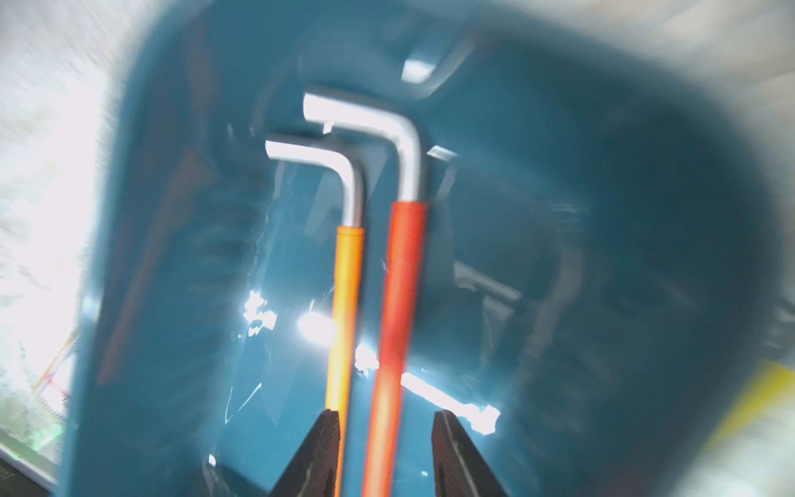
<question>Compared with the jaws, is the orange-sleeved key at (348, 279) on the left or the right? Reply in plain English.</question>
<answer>Left, as far as I can tell.</answer>
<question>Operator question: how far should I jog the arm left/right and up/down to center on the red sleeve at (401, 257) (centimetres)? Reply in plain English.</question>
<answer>Roughly 0.5 centimeters to the right and 3.7 centimeters up.</answer>
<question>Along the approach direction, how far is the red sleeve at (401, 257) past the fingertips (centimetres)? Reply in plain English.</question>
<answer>Around 4.2 centimeters to go.</answer>
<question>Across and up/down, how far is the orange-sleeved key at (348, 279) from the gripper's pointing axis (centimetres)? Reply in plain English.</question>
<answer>The in-plane displacement from the gripper axis to the orange-sleeved key at (348, 279) amounts to 1.9 centimeters to the left and 2.4 centimeters up.</answer>
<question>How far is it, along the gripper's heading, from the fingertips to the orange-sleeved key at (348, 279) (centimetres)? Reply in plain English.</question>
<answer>4.6 centimeters ahead.</answer>
